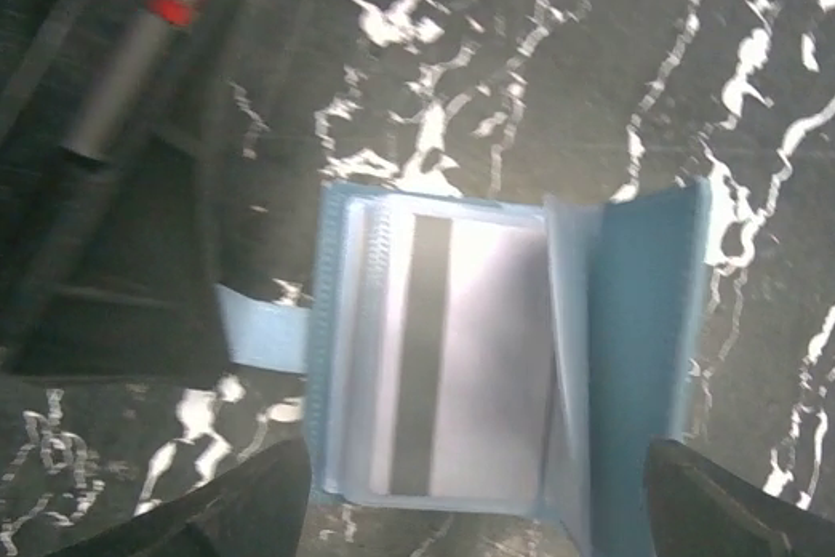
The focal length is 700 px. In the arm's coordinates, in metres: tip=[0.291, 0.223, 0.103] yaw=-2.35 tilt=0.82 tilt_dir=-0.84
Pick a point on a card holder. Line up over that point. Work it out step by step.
Card holder: pixel (490, 344)
Where the gripper would land: (461, 411)
Error right in the picture: about 0.009 m
Error up in the picture: about 0.022 m
Picture right, in the arm's axes = (cos(yaw), sin(yaw)) = (cos(-2.35), sin(-2.35)) = (-0.703, -0.711)
Picture up, in the arm's axes = (-sin(yaw), cos(yaw)) = (0.711, -0.703)
Move = error right * picture right + error up * picture up = 0.009 * (-0.703, -0.711) + 0.022 * (0.711, -0.703) = (0.009, -0.022) m
New position = tip + move = (0.291, 0.223) + (0.009, -0.022) = (0.300, 0.201) m
Distance to move = sqrt(0.009^2 + (-0.022)^2) = 0.024 m
Lined up before the move (within 0.02 m)? 0.024 >= 0.02, so no
